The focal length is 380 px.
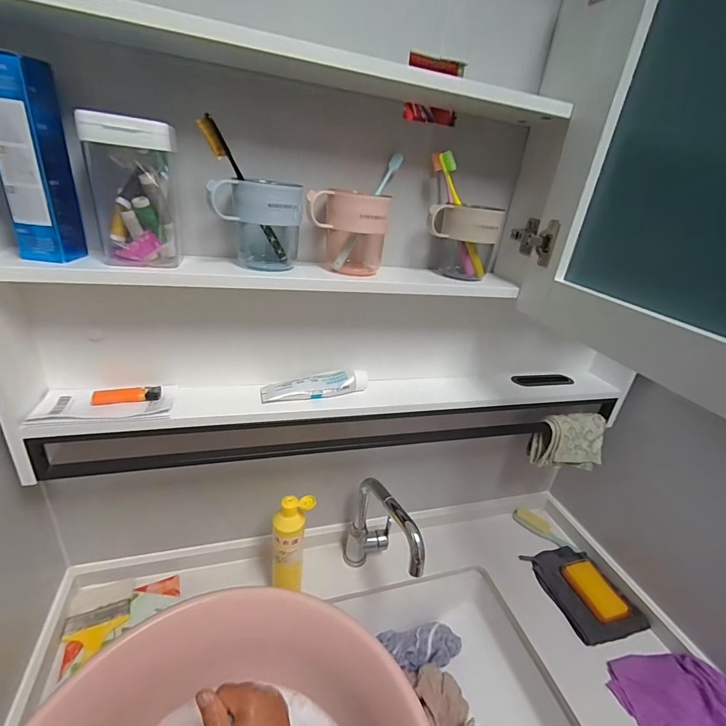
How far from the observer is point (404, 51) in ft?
1.662

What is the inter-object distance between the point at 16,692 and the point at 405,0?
1.048m

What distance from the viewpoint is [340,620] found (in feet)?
1.658

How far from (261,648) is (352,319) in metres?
0.517

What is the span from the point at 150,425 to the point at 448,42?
24.83 inches

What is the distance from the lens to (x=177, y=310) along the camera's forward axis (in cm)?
59.4

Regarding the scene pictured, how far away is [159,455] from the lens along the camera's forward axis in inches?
24.21

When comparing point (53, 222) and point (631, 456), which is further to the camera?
point (631, 456)

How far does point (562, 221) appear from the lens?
499 millimetres

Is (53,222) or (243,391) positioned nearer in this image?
(53,222)

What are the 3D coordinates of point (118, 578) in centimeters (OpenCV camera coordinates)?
(-45.0, 39.7, 70.8)

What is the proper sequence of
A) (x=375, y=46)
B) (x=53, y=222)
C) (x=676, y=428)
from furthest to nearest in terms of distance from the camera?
(x=676, y=428) > (x=375, y=46) > (x=53, y=222)

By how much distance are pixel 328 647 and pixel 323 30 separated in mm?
820

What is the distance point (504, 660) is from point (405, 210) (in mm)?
844

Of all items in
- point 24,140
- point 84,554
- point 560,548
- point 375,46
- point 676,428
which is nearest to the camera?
point 24,140

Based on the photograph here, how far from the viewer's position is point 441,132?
0.547 meters

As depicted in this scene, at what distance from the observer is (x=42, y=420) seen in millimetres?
464

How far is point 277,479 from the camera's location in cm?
85.9

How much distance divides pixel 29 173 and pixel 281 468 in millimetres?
660

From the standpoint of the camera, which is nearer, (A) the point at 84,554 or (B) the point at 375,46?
(B) the point at 375,46

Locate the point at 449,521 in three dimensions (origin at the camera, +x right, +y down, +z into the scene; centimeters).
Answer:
(20.8, 38.3, 92.7)

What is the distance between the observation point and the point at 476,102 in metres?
0.532

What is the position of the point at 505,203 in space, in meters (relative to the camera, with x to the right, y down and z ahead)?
(0.228, -0.255, 0.614)
